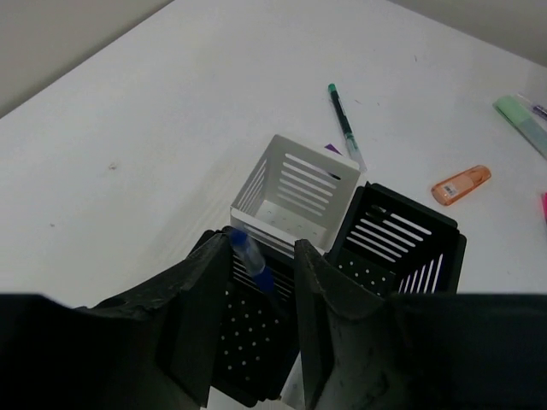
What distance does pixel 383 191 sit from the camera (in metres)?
0.249

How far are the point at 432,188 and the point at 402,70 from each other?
0.682 ft

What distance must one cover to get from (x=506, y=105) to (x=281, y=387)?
1.588ft

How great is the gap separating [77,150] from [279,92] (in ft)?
0.825

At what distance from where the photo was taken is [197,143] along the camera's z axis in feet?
1.263

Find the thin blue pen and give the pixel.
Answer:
(251, 260)

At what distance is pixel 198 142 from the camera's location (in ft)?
1.265

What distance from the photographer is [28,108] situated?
380 millimetres

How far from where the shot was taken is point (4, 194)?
328 mm

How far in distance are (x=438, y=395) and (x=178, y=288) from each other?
0.070 m

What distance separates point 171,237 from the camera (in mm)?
326

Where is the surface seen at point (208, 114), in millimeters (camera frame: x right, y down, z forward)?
(-79, -113, 407)

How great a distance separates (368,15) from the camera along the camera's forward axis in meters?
0.552

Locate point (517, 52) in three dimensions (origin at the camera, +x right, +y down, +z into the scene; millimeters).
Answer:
(430, -274, 585)

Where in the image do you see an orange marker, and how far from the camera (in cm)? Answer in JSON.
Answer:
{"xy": [462, 184], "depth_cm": 38.2}

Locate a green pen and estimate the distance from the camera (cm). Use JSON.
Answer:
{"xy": [344, 125], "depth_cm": 41.6}

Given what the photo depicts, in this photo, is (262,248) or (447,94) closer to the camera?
(262,248)

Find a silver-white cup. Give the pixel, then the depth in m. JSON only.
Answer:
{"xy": [295, 193], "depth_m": 0.320}

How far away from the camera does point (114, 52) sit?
44.0cm

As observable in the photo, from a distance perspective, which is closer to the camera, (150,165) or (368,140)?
(150,165)

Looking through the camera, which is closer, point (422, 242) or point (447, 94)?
point (422, 242)
